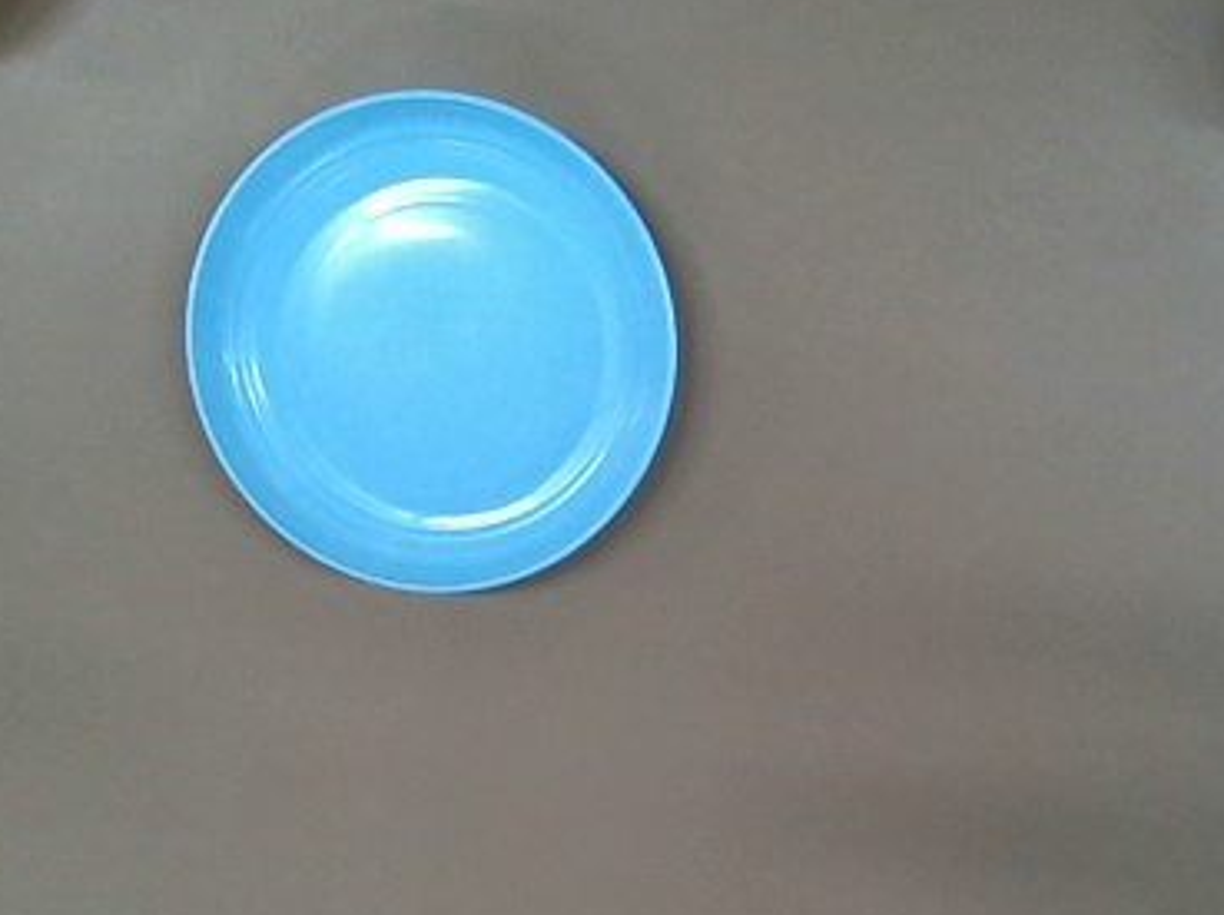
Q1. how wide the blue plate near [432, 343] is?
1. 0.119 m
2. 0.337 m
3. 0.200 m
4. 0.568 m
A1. 3. 0.200 m

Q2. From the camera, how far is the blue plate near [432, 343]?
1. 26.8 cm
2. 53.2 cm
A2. 2. 53.2 cm

